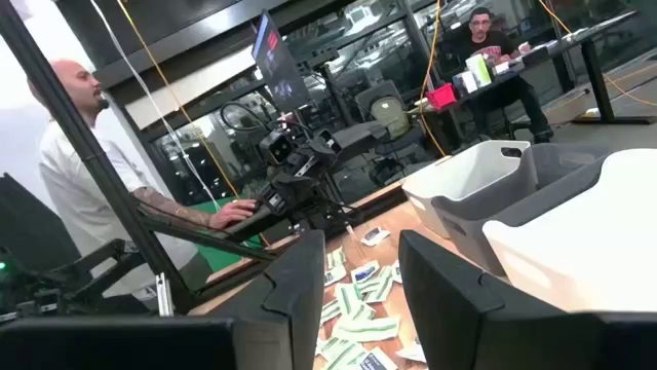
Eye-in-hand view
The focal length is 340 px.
What do the fingertips have to move, sideways, up/down and forward/back, to reach the green-and-white strip at pixel <380, 329> in millimetres? Just the number. Positive means left and down and forward.
-42, 242, 216
